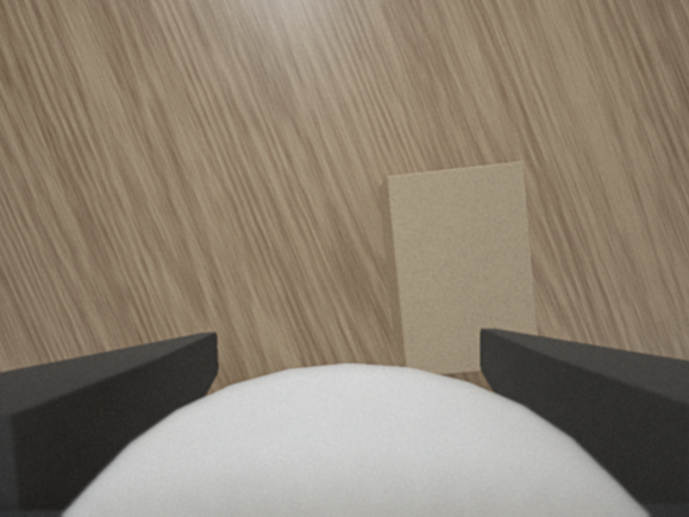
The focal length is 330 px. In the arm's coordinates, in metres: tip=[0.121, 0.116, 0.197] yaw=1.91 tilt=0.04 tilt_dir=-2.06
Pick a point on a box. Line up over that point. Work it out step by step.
Box: at (456, 262)
Where the gripper would land: (352, 273)
Offset right in the image ~ 0.057 m
Offset up in the image ~ 0.017 m
Image right, in the arm's axes = (cos(yaw), sin(yaw)) = (cos(1.91), sin(1.91)) = (-0.333, 0.943)
Image up, in the arm's axes = (-sin(yaw), cos(yaw)) = (-0.943, -0.333)
Move = offset right * image right + offset up * image up = 0.057 * (-0.333, 0.943) + 0.017 * (-0.943, -0.333) = (-0.035, 0.048) m
New position = tip + move = (0.121, 0.116) + (-0.035, 0.048) = (0.086, 0.164) m
Length of the move = sqrt((-0.035)**2 + 0.048**2) = 0.059 m
Lined up before the move (within 0.02 m)? 0.059 >= 0.02, so no
